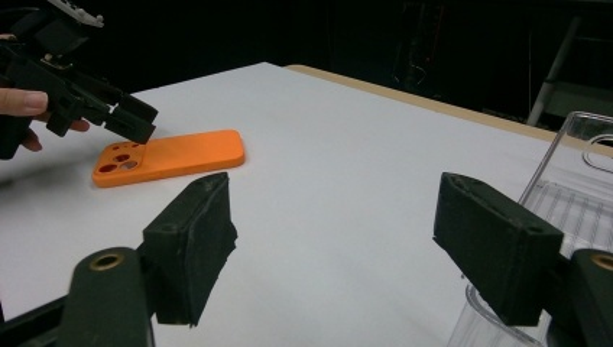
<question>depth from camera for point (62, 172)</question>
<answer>approximately 0.333 m</answer>
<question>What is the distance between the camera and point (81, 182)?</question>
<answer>approximately 0.317 m</answer>
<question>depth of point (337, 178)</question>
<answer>approximately 0.321 m</answer>
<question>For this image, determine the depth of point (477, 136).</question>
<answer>approximately 0.395 m</answer>
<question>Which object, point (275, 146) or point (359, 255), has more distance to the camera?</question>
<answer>point (275, 146)</answer>
